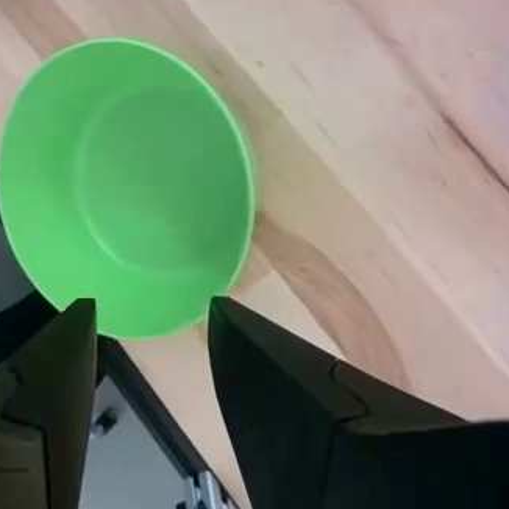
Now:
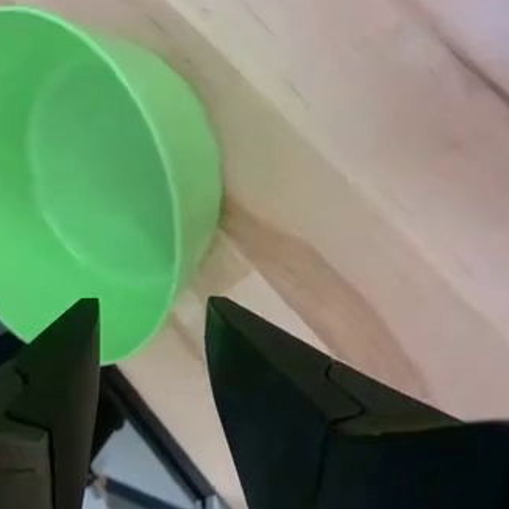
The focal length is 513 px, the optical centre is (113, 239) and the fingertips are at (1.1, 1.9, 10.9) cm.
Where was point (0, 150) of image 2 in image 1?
[57, 153]
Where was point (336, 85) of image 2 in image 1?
[359, 133]
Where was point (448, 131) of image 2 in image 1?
[438, 176]
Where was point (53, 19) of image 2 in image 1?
[169, 53]
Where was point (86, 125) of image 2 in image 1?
[138, 140]
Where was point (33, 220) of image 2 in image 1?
[72, 216]
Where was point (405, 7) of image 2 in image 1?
[416, 86]
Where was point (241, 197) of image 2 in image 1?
[268, 210]
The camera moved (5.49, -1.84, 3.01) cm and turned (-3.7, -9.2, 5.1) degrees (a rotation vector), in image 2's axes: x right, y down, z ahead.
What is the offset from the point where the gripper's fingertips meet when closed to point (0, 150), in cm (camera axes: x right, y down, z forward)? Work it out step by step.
Match in image 1: (57, 153)
Lens distortion: small
With the camera's turn undone = (57, 153) rotated by (3.7, 9.2, -5.1) degrees = (130, 121)
Parallax in x = 130 − 0 = 130 px
Pixels from centre = 130 − 113 = 17 px
Depth = (focal length × move right − pixels from centre × move ahead) ÷ parallax = (513 × 5.49 − 17 × 3.01) ÷ 130 = (2816.37 − 51.17) ÷ 130 = 2765.2 ÷ 130 = 21.3 cm
Right of the camera = (x − centre x) × depth ÷ focal length = (0 − 113) × 21.3 ÷ 513 = -4.7 cm
Down from the camera = (y − centre y) × depth ÷ focal length = (150 − 239) × 21.3 ÷ 513 = -3.7 cm
From the fingertips = (right, down, depth) − fingertips = (-4.7, -3.7, 21.3) − (1.1, 1.9, 10.9) = (-5.8, -5.6, 10.4) cm
Between the fingers? no
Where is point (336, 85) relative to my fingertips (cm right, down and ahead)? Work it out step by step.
Match in image 1: (359, 133)
Lens distortion: small
With the camera's turn undone = (359, 133) rotated by (3.7, 9.2, -5.1) degrees = (462, 58)
Parallax in x = 462 − 336 = 126 px
Pixels from centre = 462 − 113 = 349 px
Depth = (focal length × move right − pixels from centre × move ahead) ÷ parallax = (513 × 5.49 − 349 × 3.01) ÷ 126 = (2816.37 − 1050.49) ÷ 126 = 1765.88 ÷ 126 = 14.0 cm
Right of the camera ≈ 6.2 cm
Down from the camera ≈ -4.3 cm
From the fingertips = (right, down, depth) − fingertips = (6.2, -4.3, 14.0) − (1.1, 1.9, 10.9) = (5.1, -6.2, 3.1) cm
Between the fingers? no
